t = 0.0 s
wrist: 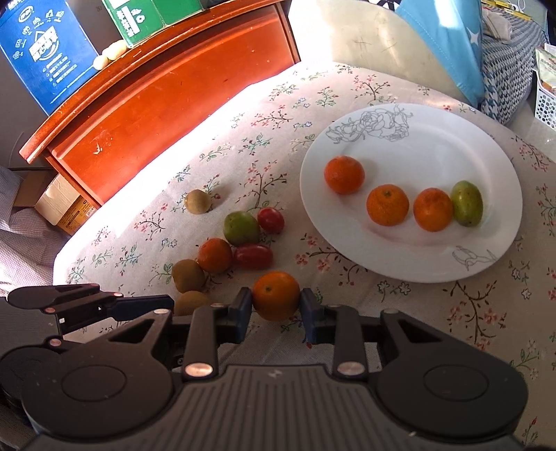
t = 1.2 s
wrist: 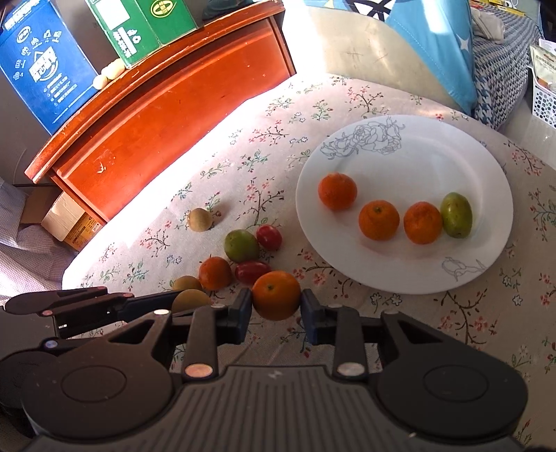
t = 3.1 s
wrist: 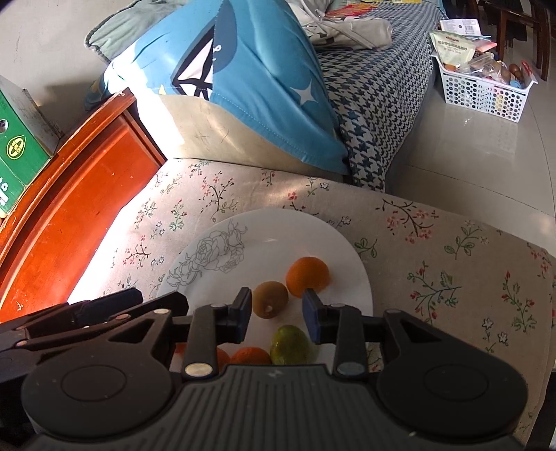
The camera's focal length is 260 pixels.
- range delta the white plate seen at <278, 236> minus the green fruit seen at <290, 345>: 8 centimetres.
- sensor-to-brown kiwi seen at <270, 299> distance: 19 centimetres.
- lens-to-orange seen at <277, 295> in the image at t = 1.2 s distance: 14 centimetres.
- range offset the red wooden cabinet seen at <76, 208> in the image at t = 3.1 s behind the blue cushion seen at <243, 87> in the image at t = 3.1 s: 12 centimetres.
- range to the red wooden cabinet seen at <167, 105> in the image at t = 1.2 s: 34 centimetres.
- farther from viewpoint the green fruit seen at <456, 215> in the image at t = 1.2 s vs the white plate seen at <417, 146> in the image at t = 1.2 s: The white plate.
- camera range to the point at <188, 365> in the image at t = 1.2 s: 6 centimetres.
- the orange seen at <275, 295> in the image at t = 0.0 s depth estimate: 14 centimetres.
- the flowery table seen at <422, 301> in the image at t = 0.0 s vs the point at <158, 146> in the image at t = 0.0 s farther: The point at <158, 146> in the image at t = 0.0 s.
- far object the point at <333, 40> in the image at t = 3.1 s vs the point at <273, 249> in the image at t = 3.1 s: The point at <333, 40> in the image at t = 3.1 s.
